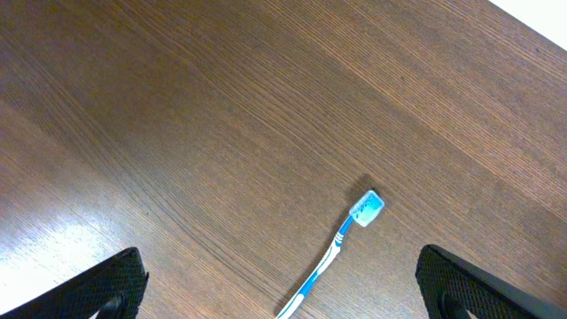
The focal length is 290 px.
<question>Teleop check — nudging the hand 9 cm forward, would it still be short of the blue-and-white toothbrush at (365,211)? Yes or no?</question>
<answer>yes</answer>
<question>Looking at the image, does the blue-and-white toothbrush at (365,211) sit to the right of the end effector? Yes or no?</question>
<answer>yes</answer>
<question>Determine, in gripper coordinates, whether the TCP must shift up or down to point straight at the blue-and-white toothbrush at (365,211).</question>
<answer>down</answer>
